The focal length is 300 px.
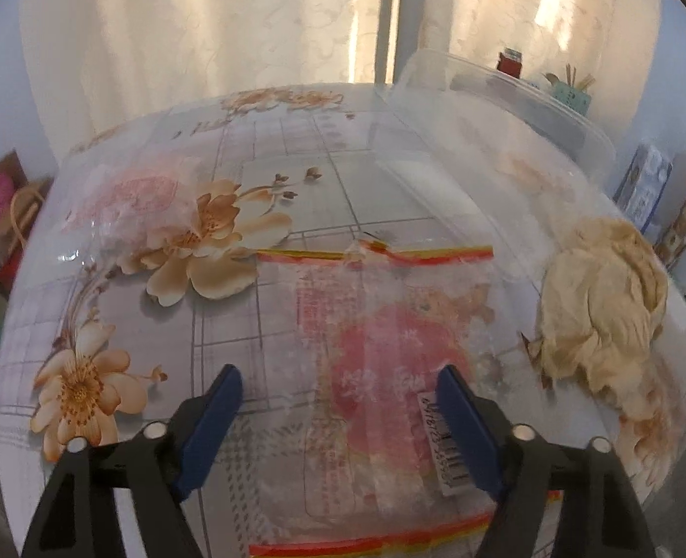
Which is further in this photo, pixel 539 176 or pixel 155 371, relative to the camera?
pixel 539 176

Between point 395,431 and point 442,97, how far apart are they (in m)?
0.426

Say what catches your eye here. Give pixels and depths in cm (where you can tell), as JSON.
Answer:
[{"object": "crumpled beige bag", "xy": [601, 308]}, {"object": "clear plastic container", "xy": [507, 106]}, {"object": "floral tablecloth", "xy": [236, 337], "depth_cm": 12.3}, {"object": "clear plastic bag", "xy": [384, 357]}]

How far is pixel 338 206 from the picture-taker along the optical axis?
7.19 inches

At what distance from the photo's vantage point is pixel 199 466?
0.063 metres

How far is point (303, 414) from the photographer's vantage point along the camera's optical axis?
0.339 feet

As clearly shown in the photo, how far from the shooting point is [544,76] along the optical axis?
2.577 feet

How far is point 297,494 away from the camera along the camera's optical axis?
0.274 ft

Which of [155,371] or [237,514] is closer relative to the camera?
[237,514]

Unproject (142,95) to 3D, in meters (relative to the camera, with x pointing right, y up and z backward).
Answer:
(-0.650, 0.617, -0.694)

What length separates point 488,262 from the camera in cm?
16.0

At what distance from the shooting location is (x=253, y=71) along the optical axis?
2.444 ft

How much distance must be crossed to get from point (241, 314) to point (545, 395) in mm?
146

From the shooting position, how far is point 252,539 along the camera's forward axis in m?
0.070

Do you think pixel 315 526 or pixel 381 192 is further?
pixel 381 192

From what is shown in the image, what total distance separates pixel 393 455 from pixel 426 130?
0.290 metres

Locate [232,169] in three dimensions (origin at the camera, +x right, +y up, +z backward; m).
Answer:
(-0.084, 0.084, -0.210)

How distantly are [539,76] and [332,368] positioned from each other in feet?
4.462
